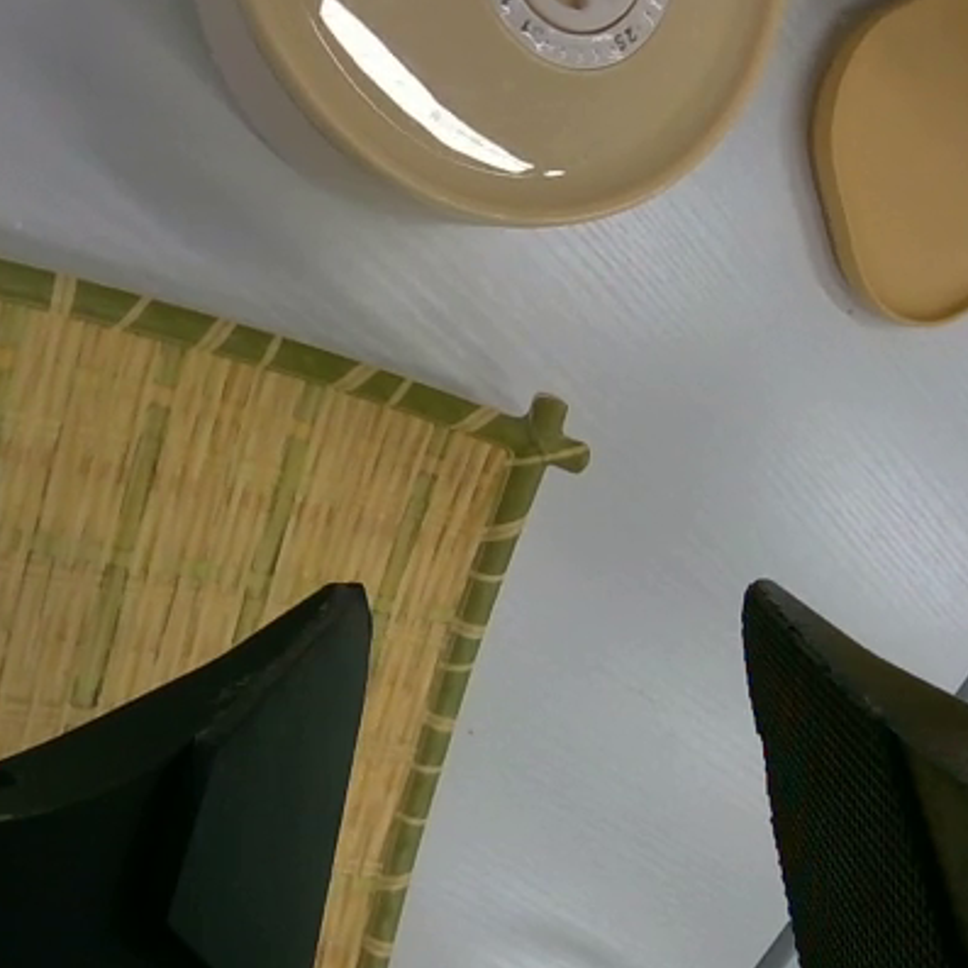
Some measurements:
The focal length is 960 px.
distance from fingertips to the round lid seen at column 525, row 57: 10.6 centimetres
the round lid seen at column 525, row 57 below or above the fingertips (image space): above
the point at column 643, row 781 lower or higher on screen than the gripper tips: lower
